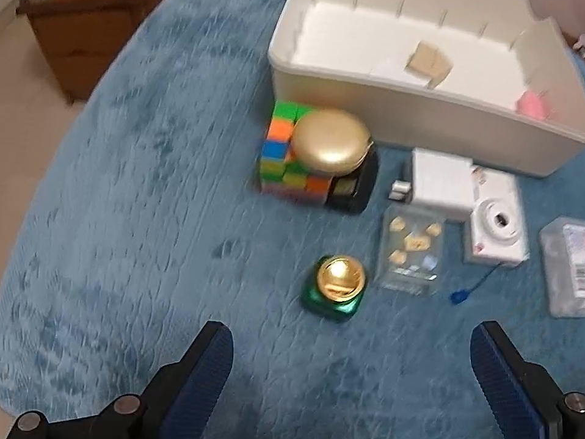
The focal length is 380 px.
Give me the depth of the blue cloth @ <148, 234>.
Answer: 277 millimetres
Can the hand, opened 30 millimetres, get around the gold cap @ <331, 143>?
Answer: No
How much distance separates the camera from the white tray @ <358, 11>?
Answer: 429 millimetres
Estimate depth: the gold cap @ <331, 143>.
Answer: 258 millimetres
